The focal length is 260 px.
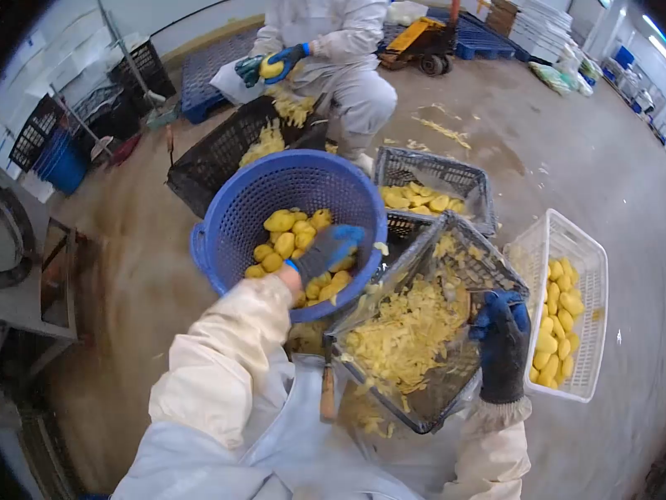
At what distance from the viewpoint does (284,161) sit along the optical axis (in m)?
0.690

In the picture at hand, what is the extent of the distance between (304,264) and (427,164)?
72.3 cm

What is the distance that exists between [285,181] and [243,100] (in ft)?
1.552

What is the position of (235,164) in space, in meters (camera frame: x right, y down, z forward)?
(-0.444, -0.390, 1.063)

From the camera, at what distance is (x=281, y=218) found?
2.835 ft

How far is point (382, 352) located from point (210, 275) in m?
0.529

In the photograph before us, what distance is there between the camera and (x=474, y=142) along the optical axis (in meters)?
1.250

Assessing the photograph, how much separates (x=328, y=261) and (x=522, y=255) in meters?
0.818

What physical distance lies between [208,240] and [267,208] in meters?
0.301

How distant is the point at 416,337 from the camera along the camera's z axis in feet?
2.572

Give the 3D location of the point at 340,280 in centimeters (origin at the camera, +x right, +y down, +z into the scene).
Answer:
(2.7, 10.5, 89.4)

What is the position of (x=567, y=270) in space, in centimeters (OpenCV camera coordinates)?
(100.4, 6.8, 75.0)

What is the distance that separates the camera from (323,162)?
2.228 ft

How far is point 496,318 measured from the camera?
26.1 cm

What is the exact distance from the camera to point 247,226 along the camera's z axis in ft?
2.683

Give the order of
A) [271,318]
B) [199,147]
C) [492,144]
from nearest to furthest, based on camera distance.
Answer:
1. [271,318]
2. [199,147]
3. [492,144]

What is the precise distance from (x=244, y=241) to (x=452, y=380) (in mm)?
765

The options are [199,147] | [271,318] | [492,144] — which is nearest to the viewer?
[271,318]

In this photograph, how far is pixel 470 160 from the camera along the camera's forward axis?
1185 mm

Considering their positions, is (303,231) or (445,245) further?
(303,231)

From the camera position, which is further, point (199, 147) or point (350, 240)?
point (199, 147)

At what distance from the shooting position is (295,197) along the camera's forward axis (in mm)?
853

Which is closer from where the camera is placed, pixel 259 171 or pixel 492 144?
pixel 259 171
